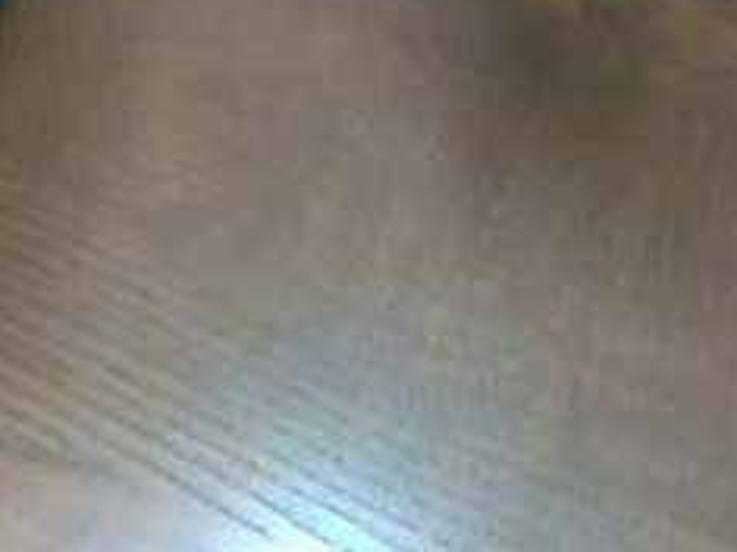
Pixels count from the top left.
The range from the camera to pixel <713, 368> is 11.6 in.
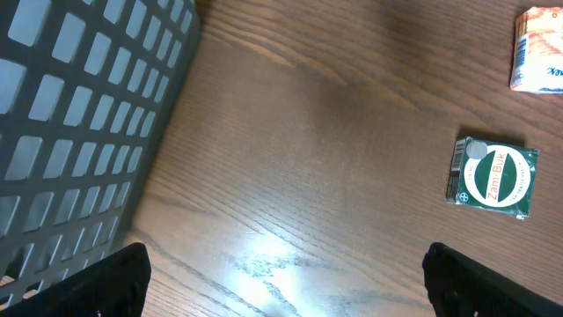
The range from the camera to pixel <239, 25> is 12.6 in.
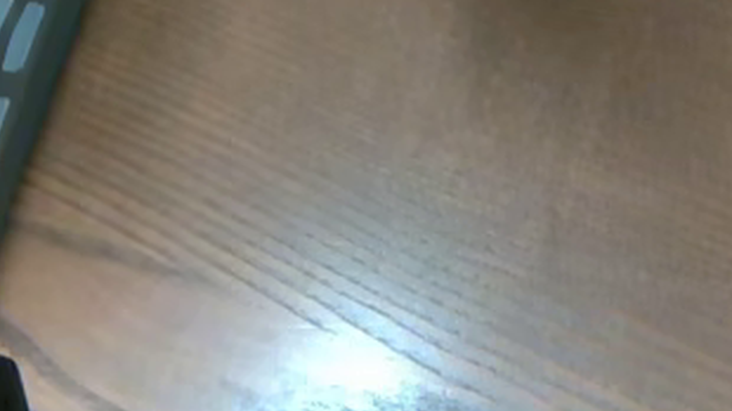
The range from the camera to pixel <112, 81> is 12.7 in.
